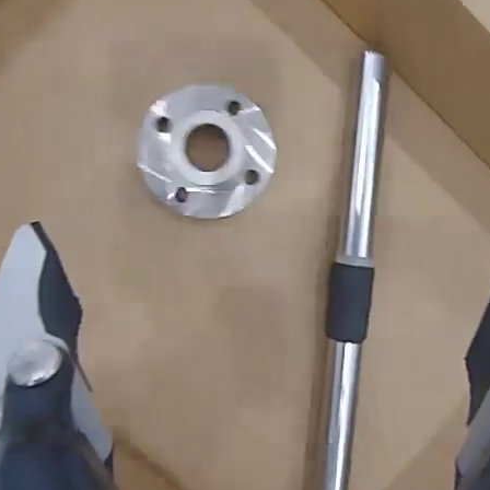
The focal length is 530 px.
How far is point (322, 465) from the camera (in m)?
0.23
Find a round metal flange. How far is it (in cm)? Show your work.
Location: (208, 194)
Opposite edges: (138, 152), (276, 152)
Span in the image = 276 - 138 = 138 px
Physical span ~ 5.7 cm
Distance = focal length * physical span / span in the image = 530 * 5.7 / 138 = 21.9 cm
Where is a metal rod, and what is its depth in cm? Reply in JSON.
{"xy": [359, 226], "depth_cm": 22.8}
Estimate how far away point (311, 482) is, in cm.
23.5
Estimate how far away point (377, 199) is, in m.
0.23
